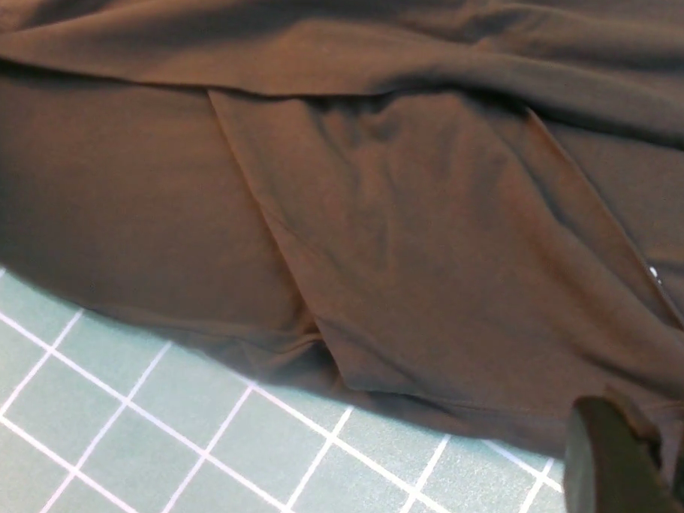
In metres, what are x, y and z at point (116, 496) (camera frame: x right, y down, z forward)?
(-0.109, 0.117, 0.340)

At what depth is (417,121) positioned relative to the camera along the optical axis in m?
0.39

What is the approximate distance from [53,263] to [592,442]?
0.34 meters

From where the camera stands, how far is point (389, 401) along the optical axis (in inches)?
13.50

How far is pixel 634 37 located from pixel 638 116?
0.173 feet

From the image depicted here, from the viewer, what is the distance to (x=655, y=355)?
0.34 metres

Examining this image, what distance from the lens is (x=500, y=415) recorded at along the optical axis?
1.103ft

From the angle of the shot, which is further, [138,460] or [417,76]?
[417,76]

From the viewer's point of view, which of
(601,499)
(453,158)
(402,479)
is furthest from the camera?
(453,158)

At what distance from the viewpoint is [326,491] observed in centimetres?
33.3

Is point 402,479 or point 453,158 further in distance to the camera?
point 453,158

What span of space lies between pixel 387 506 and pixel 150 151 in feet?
0.76

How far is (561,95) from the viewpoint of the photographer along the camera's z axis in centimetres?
38.6

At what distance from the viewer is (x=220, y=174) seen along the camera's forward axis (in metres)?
0.39

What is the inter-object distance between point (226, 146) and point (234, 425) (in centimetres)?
15.5

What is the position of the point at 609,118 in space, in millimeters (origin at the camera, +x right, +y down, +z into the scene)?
(153, -79, 382)

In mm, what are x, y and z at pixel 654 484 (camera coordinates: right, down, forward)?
(40, 29, 84)

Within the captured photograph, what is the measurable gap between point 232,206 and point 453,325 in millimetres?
137

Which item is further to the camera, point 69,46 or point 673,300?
point 69,46

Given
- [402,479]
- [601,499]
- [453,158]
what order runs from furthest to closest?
[453,158], [402,479], [601,499]

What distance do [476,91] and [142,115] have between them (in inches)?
7.59

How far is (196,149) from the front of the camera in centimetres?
39.5

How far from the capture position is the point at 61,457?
34.8cm
